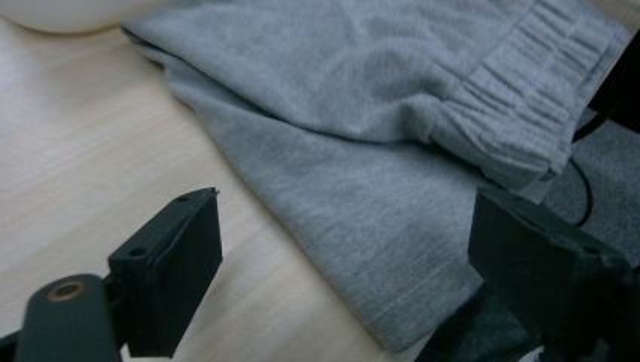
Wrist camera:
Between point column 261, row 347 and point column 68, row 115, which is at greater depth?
Point column 68, row 115.
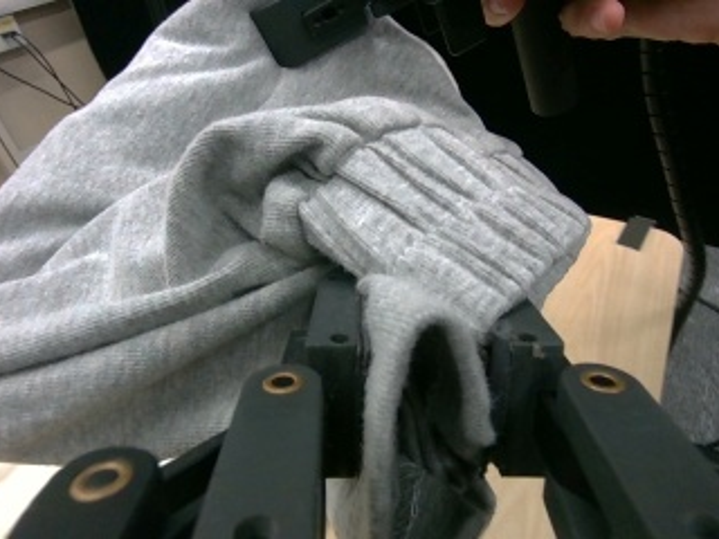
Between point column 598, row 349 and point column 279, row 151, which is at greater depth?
Point column 598, row 349.
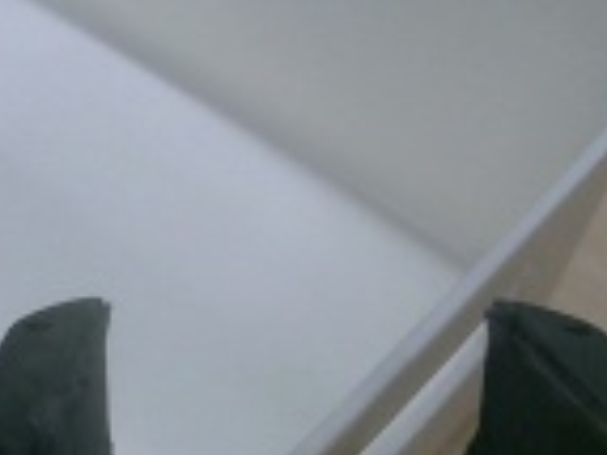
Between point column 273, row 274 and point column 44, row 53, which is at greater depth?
Point column 44, row 53.
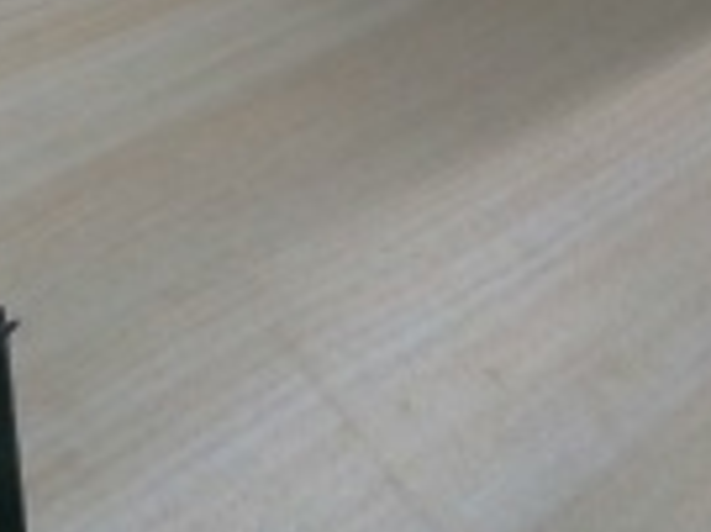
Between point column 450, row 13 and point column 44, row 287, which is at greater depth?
Point column 450, row 13.
